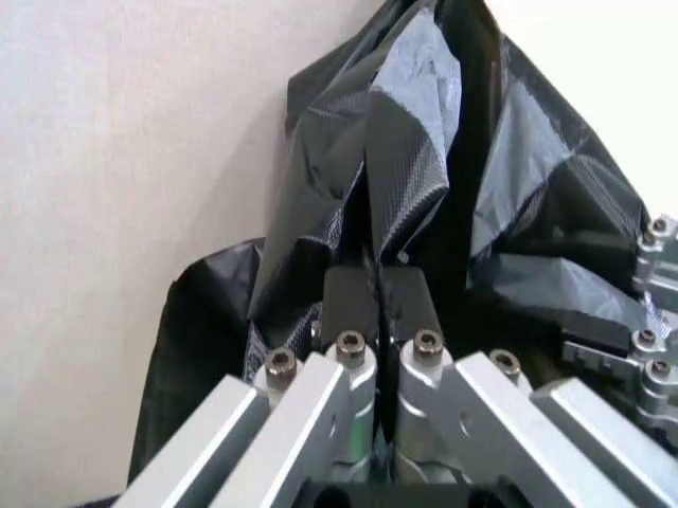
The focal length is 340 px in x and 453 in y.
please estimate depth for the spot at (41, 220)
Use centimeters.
Close to 27.0 cm.
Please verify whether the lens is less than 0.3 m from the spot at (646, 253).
Yes.
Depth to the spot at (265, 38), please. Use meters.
Maybe 0.277 m.
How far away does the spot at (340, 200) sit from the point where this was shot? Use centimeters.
The camera is 12.4 cm from the spot at (340, 200).
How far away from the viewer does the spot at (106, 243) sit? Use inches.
Close to 11.6 in.
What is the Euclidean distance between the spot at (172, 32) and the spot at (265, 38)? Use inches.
My estimate is 2.7 in.
